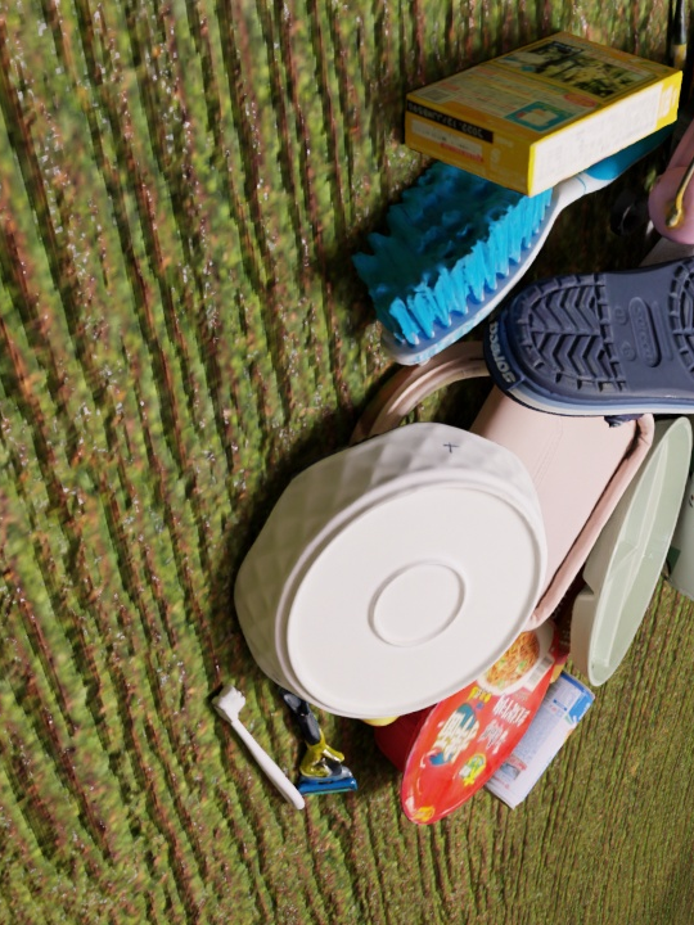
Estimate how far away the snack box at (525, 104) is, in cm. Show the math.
Edge pixels: (432, 159), (663, 66)
Real span ≈ 13.5 cm
Apparent span = √((663 − 432)² + (159 − 66)²) = 249 px
Focal length ≈ 1180 px
Depth = focal length × real span / apparent span = 1180 × 13.5 / 249 = 64.0 cm
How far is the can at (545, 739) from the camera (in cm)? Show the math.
Edge pixels: (580, 682), (500, 799)
Real span ≈ 13.7 cm
Apparent span = √((580 − 500)² + (799 − 682)²) = 142 px
Depth = focal length × real span / apparent span = 1180 × 13.7 / 142 = 113.8 cm
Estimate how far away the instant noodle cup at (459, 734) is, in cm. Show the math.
Edge pixels: (394, 765), (567, 650)
Real span ≈ 16.5 cm
Apparent span = √((567 − 394)² + (765 − 650)²) = 208 px
Depth = focal length × real span / apparent span = 1180 × 16.5 / 208 = 93.6 cm
